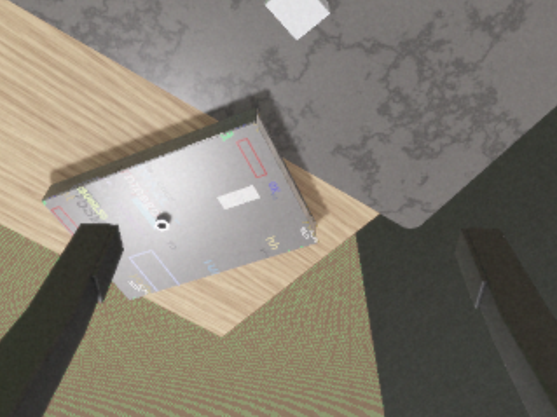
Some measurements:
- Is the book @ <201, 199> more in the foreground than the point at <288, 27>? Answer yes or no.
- No
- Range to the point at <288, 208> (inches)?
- 19.1 inches from the camera.
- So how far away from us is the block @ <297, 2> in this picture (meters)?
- Close to 0.358 meters.
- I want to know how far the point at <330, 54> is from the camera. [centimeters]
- About 41.2 centimeters.
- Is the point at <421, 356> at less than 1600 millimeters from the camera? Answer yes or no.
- Yes
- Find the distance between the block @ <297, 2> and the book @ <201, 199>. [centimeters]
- Estimated: 20.1 centimeters.
